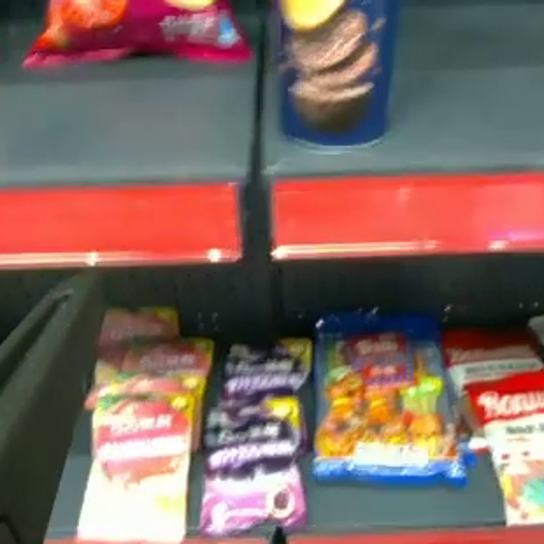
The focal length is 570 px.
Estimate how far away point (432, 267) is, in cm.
71.8
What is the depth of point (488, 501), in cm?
59.4
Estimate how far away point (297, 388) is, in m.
0.680
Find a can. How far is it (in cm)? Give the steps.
Location: (336, 42)
Edges: (278, 70), (392, 70)
Span in pixels = 392 - 278 = 114 px
True span ~ 5.9 cm
Depth = focal length * true span / span in pixels = 570 * 5.9 / 114 = 29.5 cm
